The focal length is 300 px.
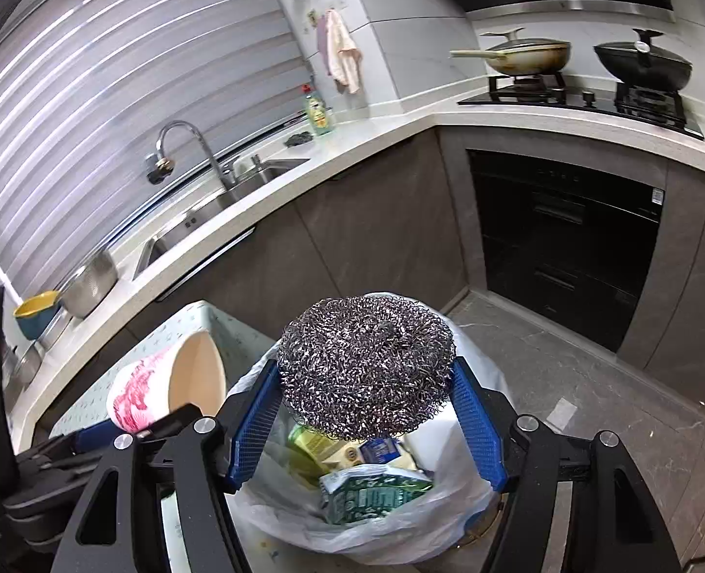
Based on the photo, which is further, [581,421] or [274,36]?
[274,36]

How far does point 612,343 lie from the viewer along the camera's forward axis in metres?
0.696

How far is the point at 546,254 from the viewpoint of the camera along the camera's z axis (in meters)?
0.785

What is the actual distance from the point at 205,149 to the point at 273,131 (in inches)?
14.54

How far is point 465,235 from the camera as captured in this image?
1051 mm

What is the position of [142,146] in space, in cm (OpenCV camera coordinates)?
(-82.5, -54.4, 87.5)

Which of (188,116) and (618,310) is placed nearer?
(618,310)

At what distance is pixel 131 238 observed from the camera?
3.065 feet

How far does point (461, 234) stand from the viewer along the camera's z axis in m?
1.065

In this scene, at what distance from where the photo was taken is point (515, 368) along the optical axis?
3.037 feet

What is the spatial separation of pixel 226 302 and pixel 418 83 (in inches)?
36.88

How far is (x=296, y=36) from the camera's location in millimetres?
995

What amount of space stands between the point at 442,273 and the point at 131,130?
1351mm

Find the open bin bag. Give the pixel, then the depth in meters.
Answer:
(467, 512), 0.192 meters

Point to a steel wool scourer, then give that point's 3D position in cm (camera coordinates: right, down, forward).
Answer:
(367,366), at (0.5, 2.8, 10.5)

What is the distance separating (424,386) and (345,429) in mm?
32

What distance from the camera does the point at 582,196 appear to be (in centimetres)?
56.4

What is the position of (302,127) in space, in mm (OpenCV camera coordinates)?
(-222, -681, 1159)

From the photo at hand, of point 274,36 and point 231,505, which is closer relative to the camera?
point 231,505
